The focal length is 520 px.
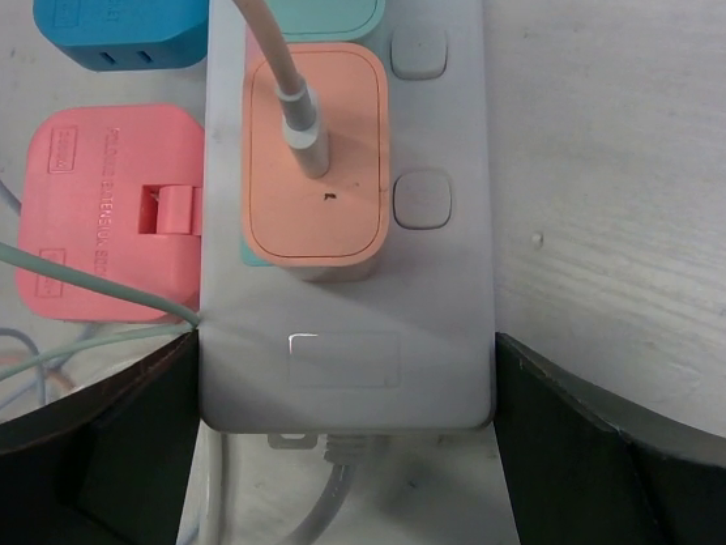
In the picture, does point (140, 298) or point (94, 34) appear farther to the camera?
point (94, 34)

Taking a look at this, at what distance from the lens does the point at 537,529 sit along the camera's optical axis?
0.108 m

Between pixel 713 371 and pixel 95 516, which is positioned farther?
pixel 713 371

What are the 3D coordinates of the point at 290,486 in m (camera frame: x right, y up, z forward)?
(-0.026, -0.076, 0.179)

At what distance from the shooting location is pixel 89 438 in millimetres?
80

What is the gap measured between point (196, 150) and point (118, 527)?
0.337 feet

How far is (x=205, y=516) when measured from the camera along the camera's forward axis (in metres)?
0.191

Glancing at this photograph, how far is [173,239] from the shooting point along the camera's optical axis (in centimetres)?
14.6

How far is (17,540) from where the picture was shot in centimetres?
6.3

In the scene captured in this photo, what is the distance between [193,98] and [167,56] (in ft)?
0.176

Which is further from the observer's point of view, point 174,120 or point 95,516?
point 174,120

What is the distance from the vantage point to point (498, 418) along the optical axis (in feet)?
0.443

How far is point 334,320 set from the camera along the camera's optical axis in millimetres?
132

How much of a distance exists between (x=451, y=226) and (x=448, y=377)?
38mm

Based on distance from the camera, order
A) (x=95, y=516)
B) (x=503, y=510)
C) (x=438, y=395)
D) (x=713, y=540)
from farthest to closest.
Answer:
(x=503, y=510), (x=438, y=395), (x=95, y=516), (x=713, y=540)

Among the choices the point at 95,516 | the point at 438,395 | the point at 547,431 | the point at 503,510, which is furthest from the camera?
the point at 503,510

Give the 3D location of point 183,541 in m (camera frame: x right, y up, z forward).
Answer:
(-0.070, -0.104, 0.194)

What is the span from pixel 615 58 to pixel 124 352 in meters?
0.211

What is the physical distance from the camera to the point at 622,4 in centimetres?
15.6

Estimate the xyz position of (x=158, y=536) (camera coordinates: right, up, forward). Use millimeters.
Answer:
(-44, -57, 108)

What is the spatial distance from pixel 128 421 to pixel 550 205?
0.128 meters

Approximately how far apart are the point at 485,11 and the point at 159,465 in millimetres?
166

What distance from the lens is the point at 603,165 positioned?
15.2 cm
